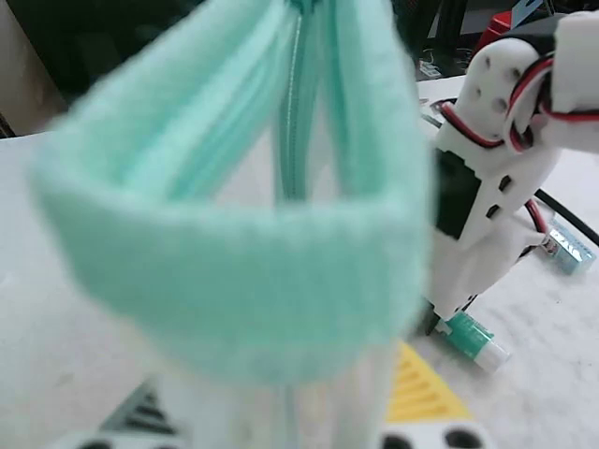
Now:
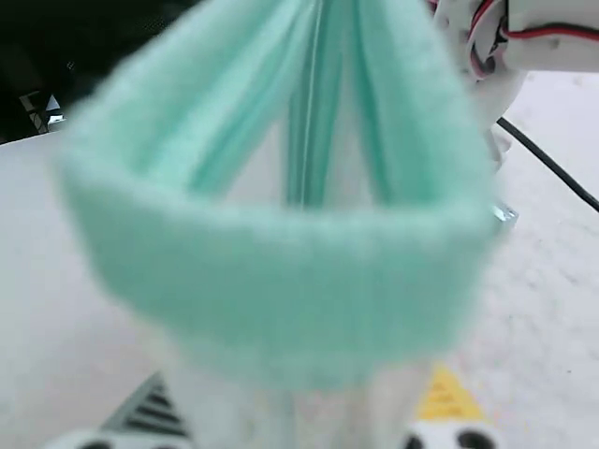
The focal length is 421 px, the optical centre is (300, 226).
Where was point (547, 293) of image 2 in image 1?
out of view
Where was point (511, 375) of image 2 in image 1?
[583, 431]
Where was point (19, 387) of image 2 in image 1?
[90, 363]
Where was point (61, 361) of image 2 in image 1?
[131, 344]
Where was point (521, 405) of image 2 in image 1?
out of view
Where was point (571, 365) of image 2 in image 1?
out of view
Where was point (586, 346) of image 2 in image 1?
out of view
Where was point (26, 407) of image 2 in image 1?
[95, 383]
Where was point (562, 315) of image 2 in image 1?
out of view
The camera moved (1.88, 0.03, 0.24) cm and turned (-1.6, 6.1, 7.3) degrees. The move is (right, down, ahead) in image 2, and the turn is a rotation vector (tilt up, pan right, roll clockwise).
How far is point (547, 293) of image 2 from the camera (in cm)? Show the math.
Match in image 1: out of view, so can't triangulate
Depth ≈ 26.8 cm
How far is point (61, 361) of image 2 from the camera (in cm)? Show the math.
Match in image 1: (131, 344)
Lens distortion: small
Without the rotation = (131, 344) rotated by (1.6, -6.1, -7.3) degrees = (95, 361)
Shift in x = 95 - 61 = 34 px
Pixels from centre = 95 - 300 = -205 px
Depth = (focal length · move right - pixels from centre · move ahead) / shift = (421 · 1.88 - (-205) · 0.24) / 34 = (791.48 - (-49.2)) / 34 = 840.68 / 34 = 24.7 cm
